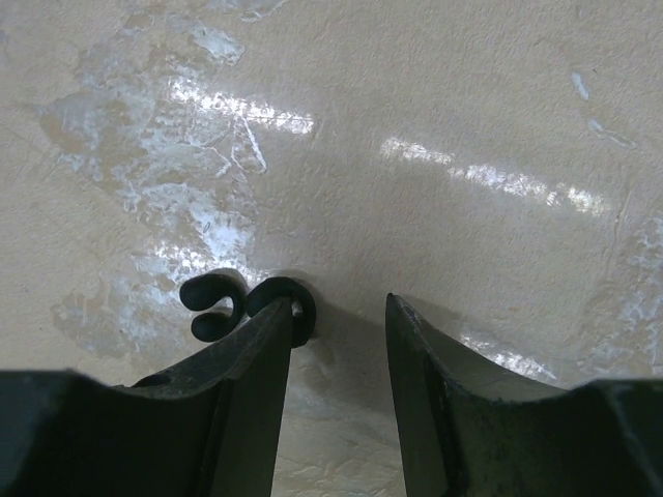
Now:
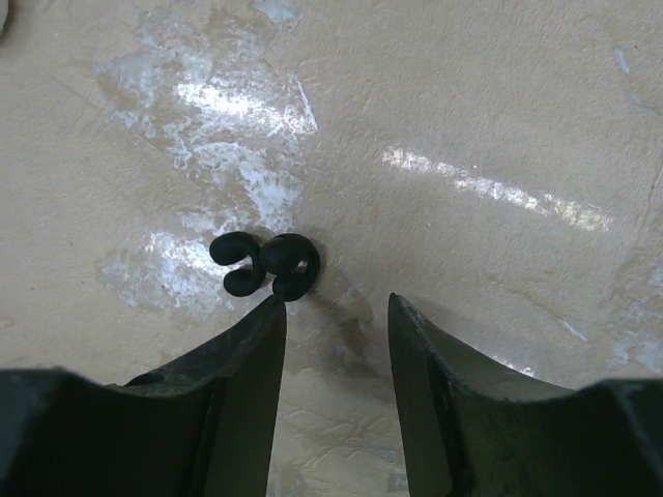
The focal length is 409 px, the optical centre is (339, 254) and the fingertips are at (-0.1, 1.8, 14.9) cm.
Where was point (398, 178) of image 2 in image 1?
[352, 216]
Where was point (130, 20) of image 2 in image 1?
[69, 59]
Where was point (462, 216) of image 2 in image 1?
[420, 254]
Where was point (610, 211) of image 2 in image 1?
[575, 245]
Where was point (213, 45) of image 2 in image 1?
[155, 82]
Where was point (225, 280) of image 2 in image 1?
[193, 324]
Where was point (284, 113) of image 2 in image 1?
[231, 151]
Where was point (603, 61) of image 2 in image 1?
[560, 87]
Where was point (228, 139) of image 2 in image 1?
[176, 180]
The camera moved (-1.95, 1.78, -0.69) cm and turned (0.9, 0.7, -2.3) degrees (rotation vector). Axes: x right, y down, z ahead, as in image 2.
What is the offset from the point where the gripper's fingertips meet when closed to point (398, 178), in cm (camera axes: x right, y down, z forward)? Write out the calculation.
Same point in image 1: (352, 216)
Lens distortion: small
Corrected for the turn = (352, 216) rotated by (-0.9, -0.7, 2.3) degrees = (348, 223)
Parallax in x = 348 - 398 = -50 px
Pixels from centre = 348 - 339 = 9 px
Depth = (focal length · move right - pixels from centre · move ahead) / parallax = (409 · (-1.95) - 9 · (-0.69)) / (-50) = (-797.55 - (-6.21)) / (-50) = -791.34 / (-50) = 15.8 cm
Right of the camera = (x - centre x) · depth / focal length = (398 - 339) · 15.8 / 409 = 2.3 cm
Down from the camera = (y - centre y) · depth / focal length = (178 - 254) · 15.8 / 409 = -2.9 cm
From the fingertips = (right, down, depth) - fingertips = (2.3, -2.9, 15.8) - (-0.1, 1.8, 14.9) = (2.4, -4.7, 0.9) cm
Would closing now pinch that exact spot? no
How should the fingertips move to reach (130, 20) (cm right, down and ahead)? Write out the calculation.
Same point in image 1: (69, 59)
Lens distortion: small
Corrected for the turn = (69, 59) rotated by (-0.9, -0.7, 2.3) degrees = (72, 55)
Parallax in x = 72 - 130 = -58 px
Pixels from centre = 72 - 339 = -267 px
Depth = (focal length · move right - pixels from centre · move ahead) / parallax = (409 · (-1.95) - (-267) · (-0.69)) / (-58) = (-797.55 - 184.23) / (-58) = -981.78 / (-58) = 16.9 cm
Right of the camera ≈ -8.8 cm
Down from the camera ≈ -9.9 cm
From the fingertips = (right, down, depth) - fingertips = (-8.8, -9.9, 16.9) - (-0.1, 1.8, 14.9) = (-8.7, -11.7, 2.0) cm
Would closing now pinch that exact spot? no
